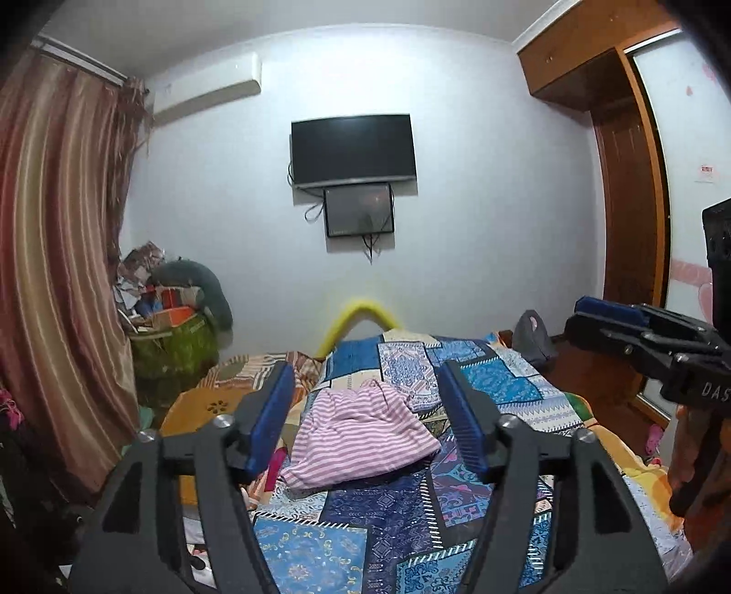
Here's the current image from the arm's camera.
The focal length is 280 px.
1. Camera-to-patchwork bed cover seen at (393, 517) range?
The depth is 0.37 meters.
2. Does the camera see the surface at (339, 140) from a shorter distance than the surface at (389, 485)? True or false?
False.
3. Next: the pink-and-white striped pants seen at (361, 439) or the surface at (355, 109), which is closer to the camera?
The pink-and-white striped pants seen at (361, 439) are closest.
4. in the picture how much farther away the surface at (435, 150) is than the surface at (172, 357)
0.29 meters behind.
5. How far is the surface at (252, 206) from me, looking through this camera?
Approximately 1.58 meters.
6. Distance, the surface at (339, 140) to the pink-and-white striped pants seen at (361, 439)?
approx 1.54 meters
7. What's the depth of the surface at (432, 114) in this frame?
Roughly 1.52 meters from the viewpoint.
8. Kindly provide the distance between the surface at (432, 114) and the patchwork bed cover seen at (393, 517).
Best guess: 1.96 meters.
